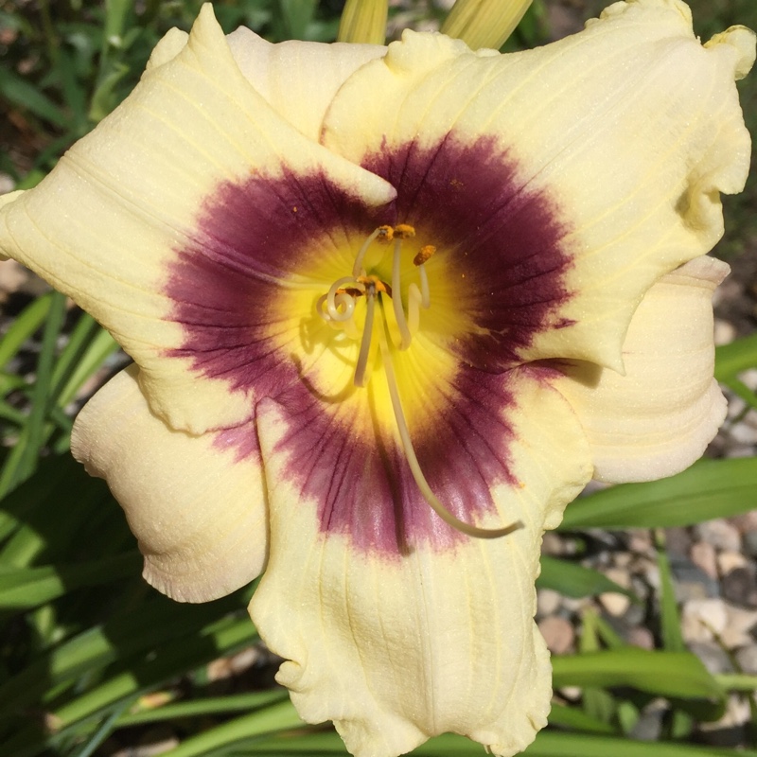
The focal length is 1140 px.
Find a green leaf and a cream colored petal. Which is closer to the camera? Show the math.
Green leaf: pixel (639, 672), depth: about 28.8 cm
Cream colored petal: pixel (177, 492), depth: about 21.6 cm
Depths: 21.6 < 28.8
Closer to the camera: cream colored petal
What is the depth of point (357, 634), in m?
0.21
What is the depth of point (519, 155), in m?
0.20
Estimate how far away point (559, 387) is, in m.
0.23
